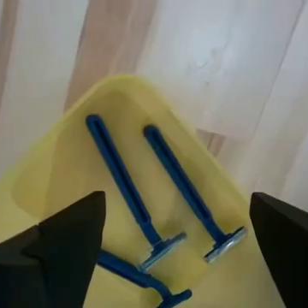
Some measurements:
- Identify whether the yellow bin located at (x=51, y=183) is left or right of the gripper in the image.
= left
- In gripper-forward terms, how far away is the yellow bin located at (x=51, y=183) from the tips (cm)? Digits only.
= 7.4
